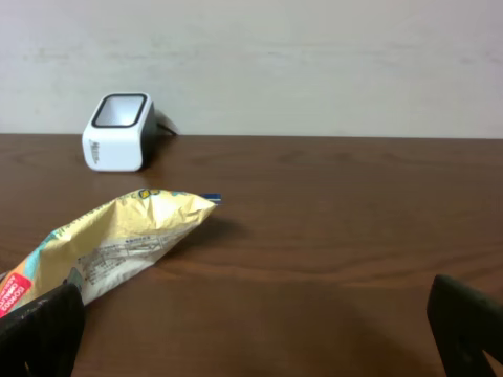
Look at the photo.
How far does the snack packet located at (91,254) sit to either side of the jaws?
Left: 0.130 m
Along the gripper's pointing direction, would the snack packet located at (91,254) lie beyond a 0.3 m advance? (yes/no)
No
